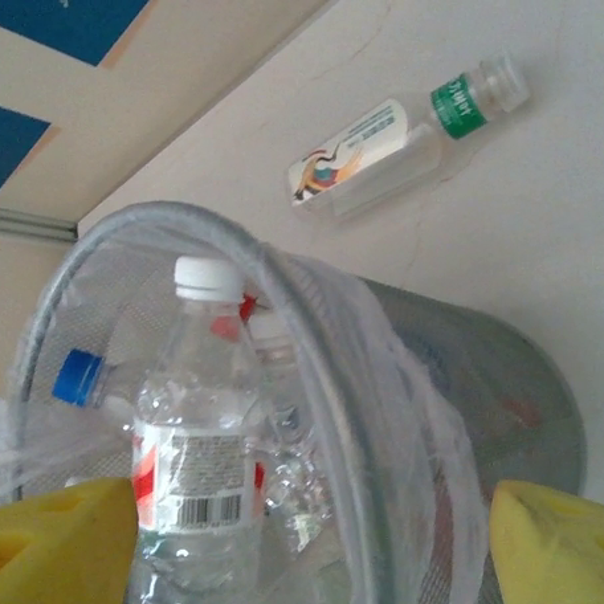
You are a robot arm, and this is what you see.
If we only count the gripper's forward direction, how far is the blue cap from the fingertips? A rough figure will do. Say it as you would aloud. -> seventeen centimetres
Which way is the blue cap from the fingertips, left or right, and how far? A rough figure will do. Say it as you would aloud. -> left: thirteen centimetres
